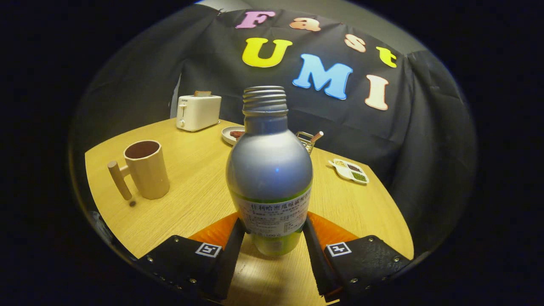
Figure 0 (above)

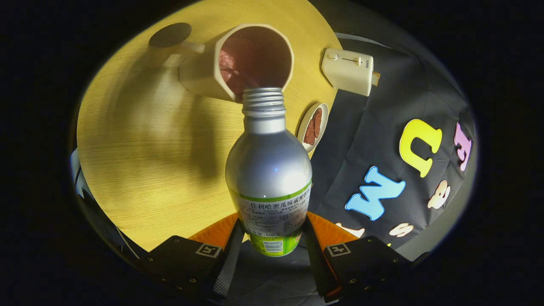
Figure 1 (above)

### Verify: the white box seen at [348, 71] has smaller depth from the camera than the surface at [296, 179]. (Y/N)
N

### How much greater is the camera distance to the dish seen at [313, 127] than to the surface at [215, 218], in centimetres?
15.3 centimetres

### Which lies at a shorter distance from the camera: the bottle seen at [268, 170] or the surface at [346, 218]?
the bottle seen at [268, 170]

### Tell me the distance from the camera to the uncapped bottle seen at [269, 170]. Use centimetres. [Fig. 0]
7.5 centimetres

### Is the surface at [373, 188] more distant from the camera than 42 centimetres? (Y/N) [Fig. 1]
Y

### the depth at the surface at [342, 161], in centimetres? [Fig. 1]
68.6 centimetres

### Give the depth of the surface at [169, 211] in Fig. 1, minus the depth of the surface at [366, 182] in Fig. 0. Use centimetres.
-22.5 centimetres

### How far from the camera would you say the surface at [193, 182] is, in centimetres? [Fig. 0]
26.0 centimetres

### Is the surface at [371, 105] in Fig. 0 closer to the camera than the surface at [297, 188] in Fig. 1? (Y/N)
N

